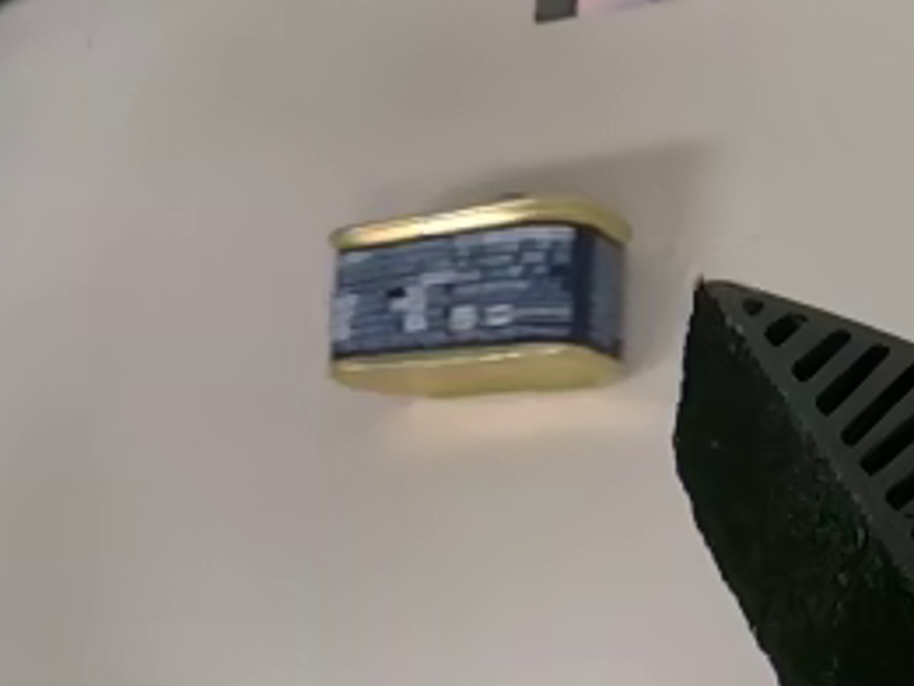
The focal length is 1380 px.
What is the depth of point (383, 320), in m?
0.46
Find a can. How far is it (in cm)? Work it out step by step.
Location: (478, 302)
Edge pixels: (330, 297), (625, 297)
Apparent size = 625 - 330 = 295 px
True size ≈ 9.7 cm
Distance = focal length × true size / apparent size = 1380 × 9.7 / 295 = 45.4 cm
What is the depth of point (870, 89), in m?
0.43
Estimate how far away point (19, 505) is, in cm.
61.3
